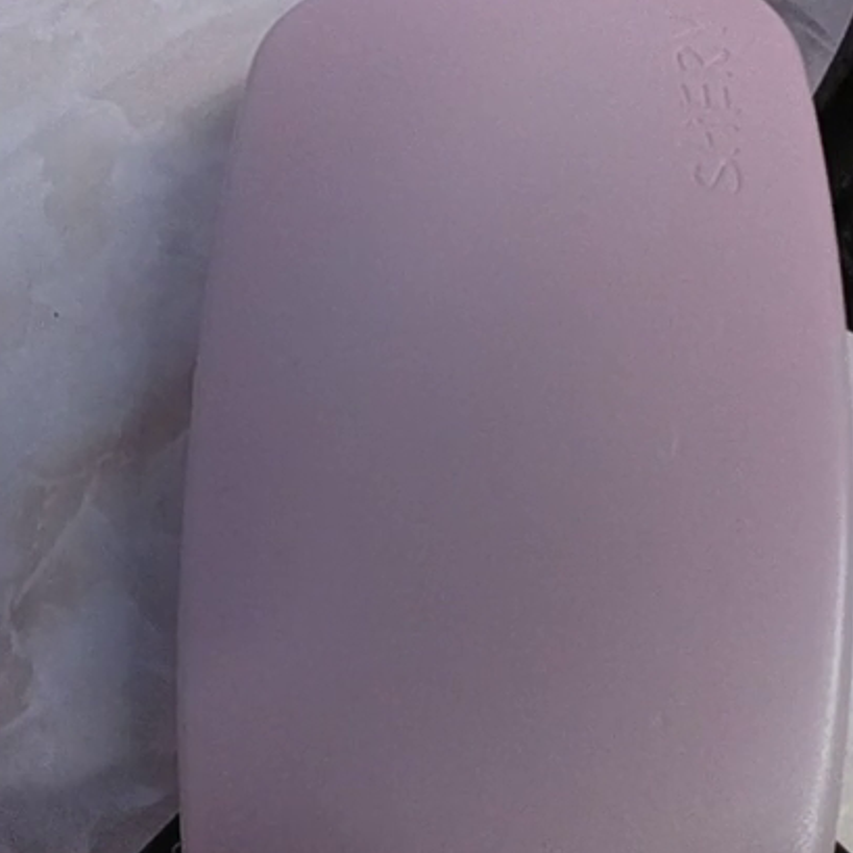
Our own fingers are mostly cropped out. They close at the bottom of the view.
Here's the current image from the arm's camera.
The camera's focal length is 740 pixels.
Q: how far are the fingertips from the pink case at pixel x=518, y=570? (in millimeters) 50 mm.
